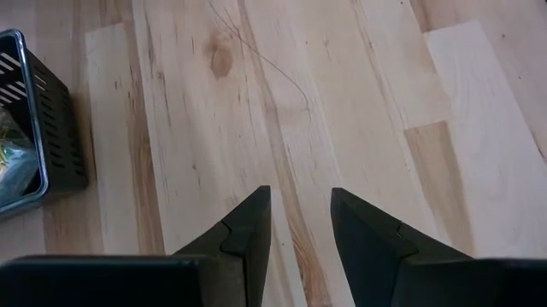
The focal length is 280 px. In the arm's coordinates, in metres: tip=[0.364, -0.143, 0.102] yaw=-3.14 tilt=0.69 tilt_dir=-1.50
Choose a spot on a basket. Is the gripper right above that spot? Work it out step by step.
Basket: at (35, 96)
Spot straight below the gripper: (297, 224)
Offset right in the image ≈ -0.159 m
Offset up in the image ≈ 0.071 m
Image right, in the arm's axes = (cos(yaw), sin(yaw)) = (cos(-3.14), sin(-3.14)) = (-1.000, -0.002)
Image up, in the arm's axes = (-sin(yaw), cos(yaw)) = (0.002, -1.000)
Move = offset right × image right + offset up × image up = -0.159 × (-1.000, -0.002) + 0.071 × (0.002, -1.000) = (0.159, -0.071) m
Goal = tip + move = (0.364, -0.143) + (0.159, -0.071) = (0.523, -0.214) m
Length of the move = √(0.159² + (-0.071)²) = 0.174 m
Lined up (within 0.02 m)? 0.174 ≥ 0.02, so no
